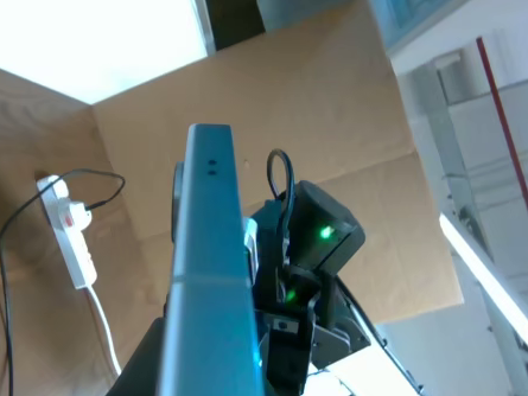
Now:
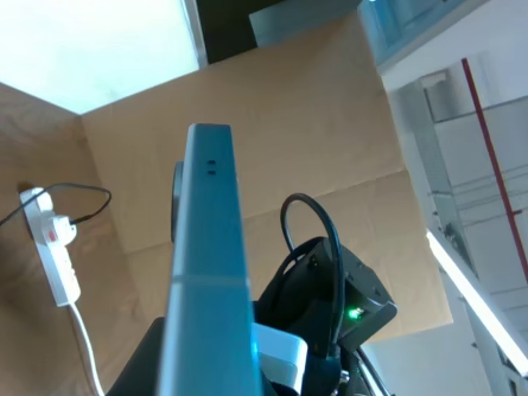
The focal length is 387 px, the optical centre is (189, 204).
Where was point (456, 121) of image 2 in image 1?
[470, 103]
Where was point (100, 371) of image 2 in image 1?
[117, 352]
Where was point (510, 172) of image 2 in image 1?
[527, 153]
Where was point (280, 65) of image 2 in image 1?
[288, 50]
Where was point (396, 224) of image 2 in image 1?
[407, 206]
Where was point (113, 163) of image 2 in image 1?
[124, 151]
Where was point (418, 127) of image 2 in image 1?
[431, 110]
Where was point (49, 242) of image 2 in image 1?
[66, 227]
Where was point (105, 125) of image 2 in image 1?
[115, 114]
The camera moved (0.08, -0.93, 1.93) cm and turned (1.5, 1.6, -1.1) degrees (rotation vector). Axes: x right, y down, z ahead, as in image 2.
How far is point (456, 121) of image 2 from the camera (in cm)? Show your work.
Same point in image 1: (470, 103)
Lens distortion: small
Without the rotation = (470, 103) rotated by (-1.5, -1.6, 1.1) degrees = (454, 121)
Shift in x = 454 − 456 = -2 px, too small to triangulate
Depth by eye ≈ 297.9 cm
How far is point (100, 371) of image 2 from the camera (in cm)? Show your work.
Same point in image 1: (117, 352)
Lens distortion: small
Without the rotation = (117, 352) rotated by (-1.5, -1.6, 1.1) degrees = (102, 363)
Shift in y = 363 − 371 = -8 px, too small to triangulate
Depth by eye ≈ 73.7 cm
